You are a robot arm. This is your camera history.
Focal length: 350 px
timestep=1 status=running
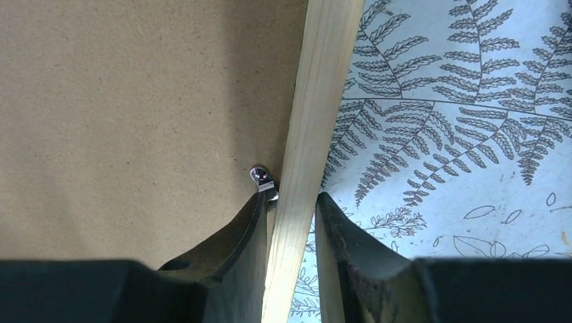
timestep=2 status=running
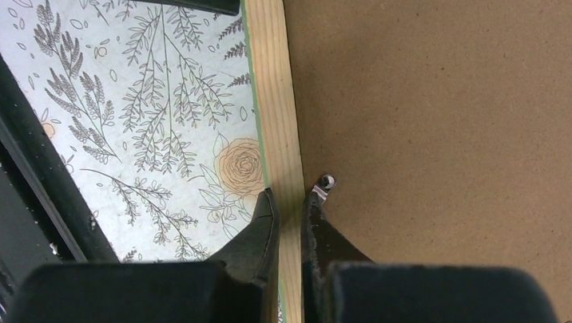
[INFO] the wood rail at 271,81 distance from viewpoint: 12.6 cm.
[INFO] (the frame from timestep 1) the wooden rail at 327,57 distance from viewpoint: 11.1 cm.
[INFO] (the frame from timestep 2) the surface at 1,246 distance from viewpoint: 25.1 cm.
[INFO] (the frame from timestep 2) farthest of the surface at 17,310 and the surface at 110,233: The surface at 110,233.
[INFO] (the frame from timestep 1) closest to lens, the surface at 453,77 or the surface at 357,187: The surface at 453,77.
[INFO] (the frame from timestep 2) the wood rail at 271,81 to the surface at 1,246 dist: 25.2 cm.
